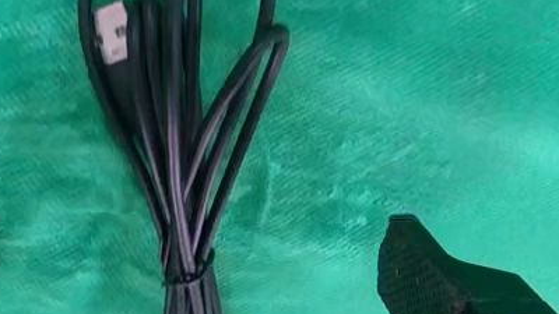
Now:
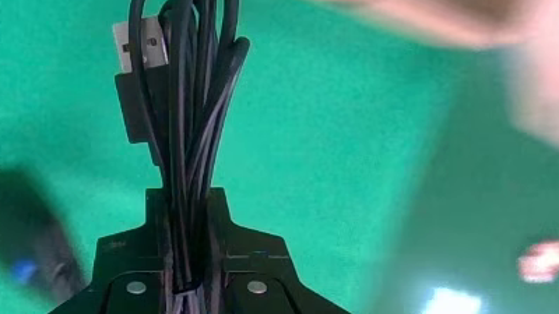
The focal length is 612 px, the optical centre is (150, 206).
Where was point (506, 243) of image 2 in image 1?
out of view
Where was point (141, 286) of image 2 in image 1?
on the gripper
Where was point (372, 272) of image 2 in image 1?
out of view
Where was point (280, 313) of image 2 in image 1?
on the gripper
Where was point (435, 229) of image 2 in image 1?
out of view
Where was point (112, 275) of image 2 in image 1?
on the gripper
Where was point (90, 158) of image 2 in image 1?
out of view
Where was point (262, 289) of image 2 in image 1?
on the gripper
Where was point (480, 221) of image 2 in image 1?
out of view
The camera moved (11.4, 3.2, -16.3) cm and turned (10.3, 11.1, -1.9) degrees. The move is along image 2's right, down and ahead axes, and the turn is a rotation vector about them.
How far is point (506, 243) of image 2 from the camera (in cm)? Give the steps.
Match in image 1: out of view, so can't triangulate
Depth by eye ≈ 45.7 cm
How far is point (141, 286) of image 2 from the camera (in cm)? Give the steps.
Match in image 1: it moves with the camera, so can't triangulate
Depth by eye ≈ 11.5 cm
